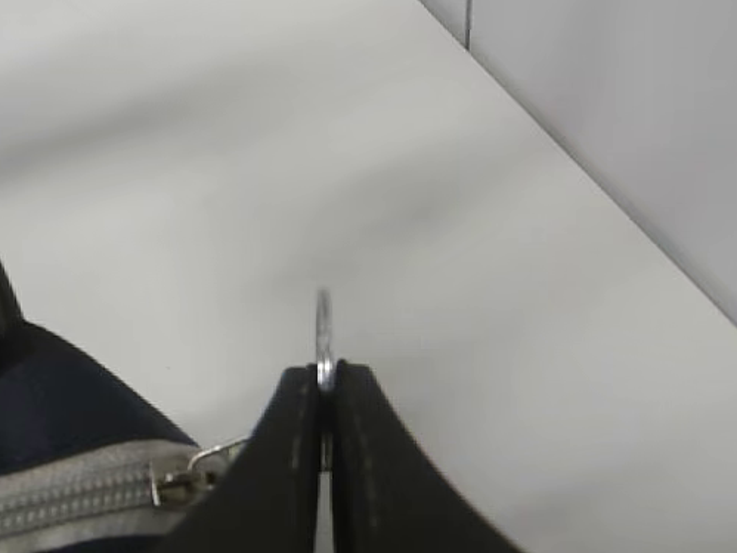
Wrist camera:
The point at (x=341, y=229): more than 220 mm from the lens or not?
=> yep
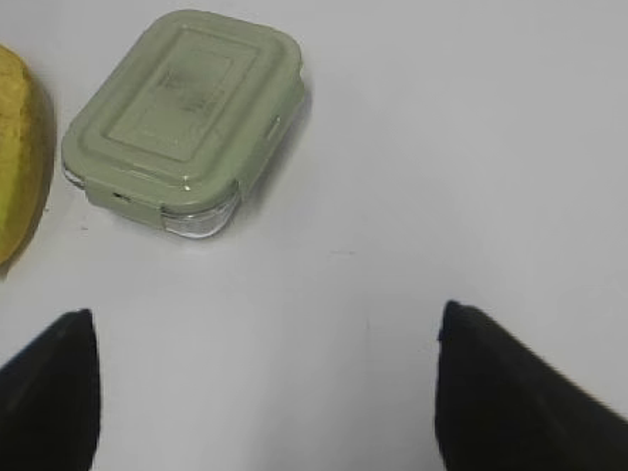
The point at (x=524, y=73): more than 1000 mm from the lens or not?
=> nope
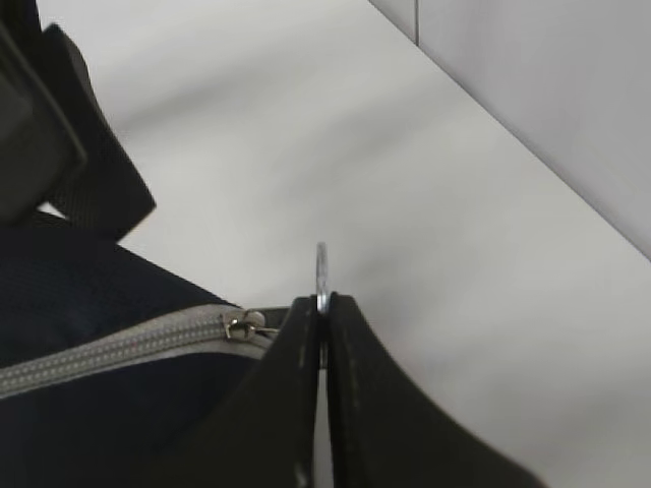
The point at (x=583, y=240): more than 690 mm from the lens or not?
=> nope
